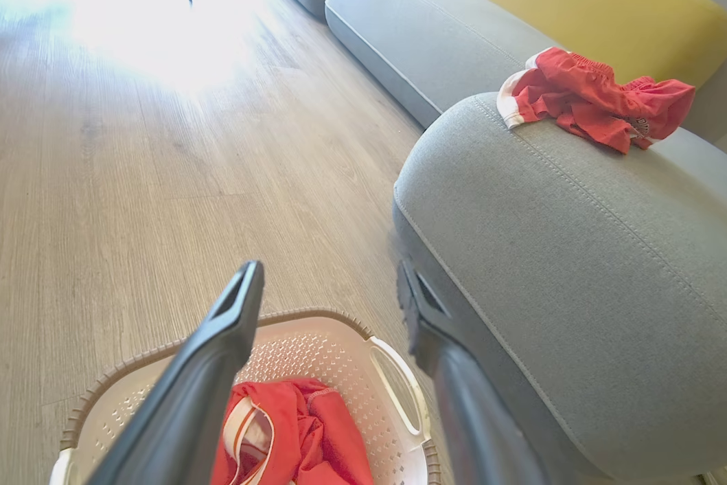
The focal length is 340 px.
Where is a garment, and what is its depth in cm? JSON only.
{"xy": [565, 88], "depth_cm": 44.5}
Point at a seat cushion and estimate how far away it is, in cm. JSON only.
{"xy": [660, 34], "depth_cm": 98.5}
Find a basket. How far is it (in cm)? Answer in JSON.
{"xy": [314, 343], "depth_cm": 41.3}
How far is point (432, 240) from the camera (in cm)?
57.5
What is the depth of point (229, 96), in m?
0.924
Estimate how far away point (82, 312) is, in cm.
45.1
